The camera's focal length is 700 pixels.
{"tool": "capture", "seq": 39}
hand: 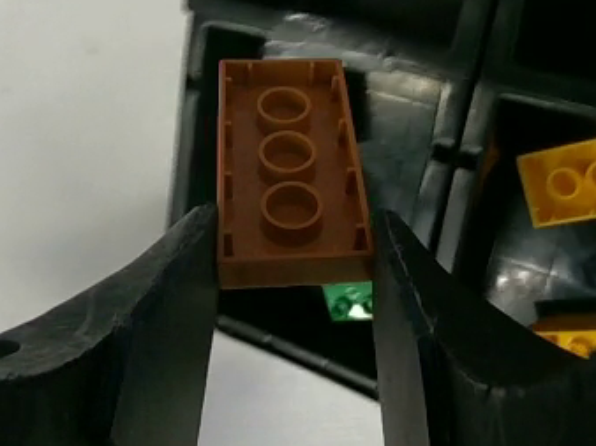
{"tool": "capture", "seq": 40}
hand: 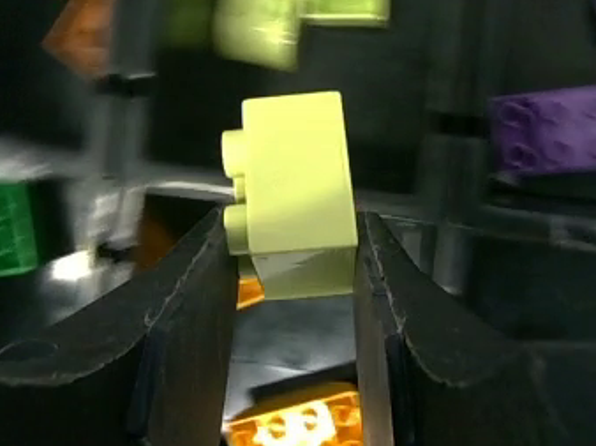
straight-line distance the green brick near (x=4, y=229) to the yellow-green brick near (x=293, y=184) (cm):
24.3
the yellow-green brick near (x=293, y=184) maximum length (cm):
4.3
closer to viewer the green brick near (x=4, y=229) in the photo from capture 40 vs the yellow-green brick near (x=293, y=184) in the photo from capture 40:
yellow-green brick
